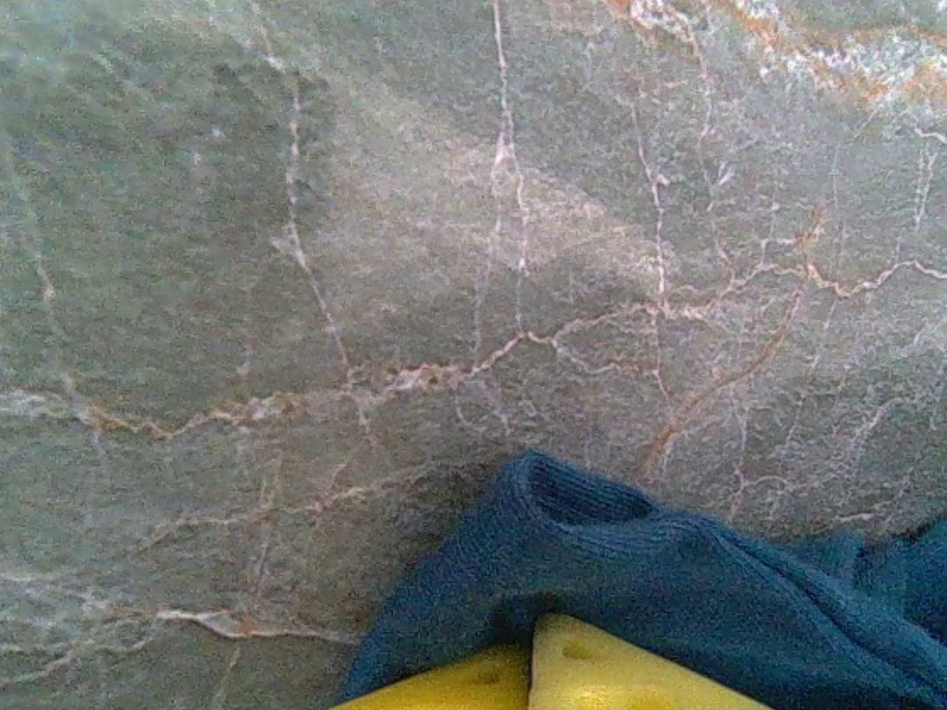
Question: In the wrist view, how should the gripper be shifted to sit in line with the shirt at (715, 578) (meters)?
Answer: Right by 0.023 meters, up by 0.018 meters.

